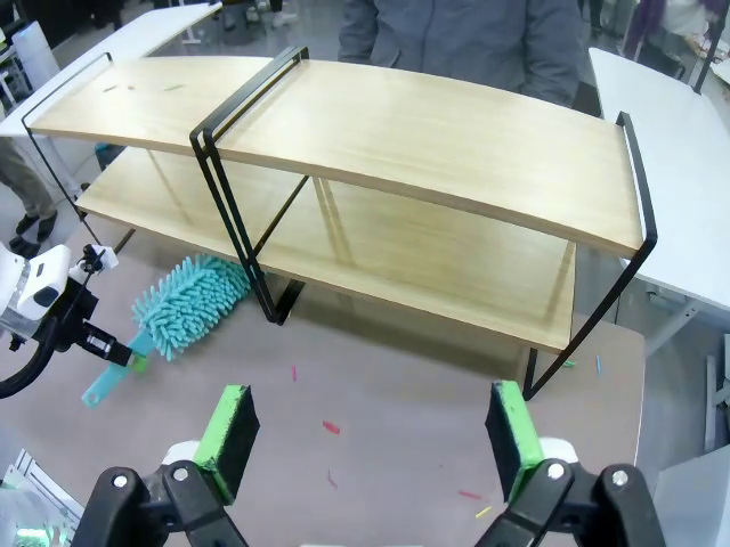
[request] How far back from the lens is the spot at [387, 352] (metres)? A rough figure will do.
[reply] 0.61 meters.
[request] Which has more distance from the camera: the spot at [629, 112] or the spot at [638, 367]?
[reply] The spot at [629, 112].
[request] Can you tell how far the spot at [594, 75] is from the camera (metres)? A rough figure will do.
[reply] 1.09 meters.
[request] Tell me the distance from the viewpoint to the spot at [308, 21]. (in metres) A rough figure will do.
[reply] 3.81 meters.
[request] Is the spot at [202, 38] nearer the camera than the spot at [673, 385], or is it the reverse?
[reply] The spot at [673, 385].
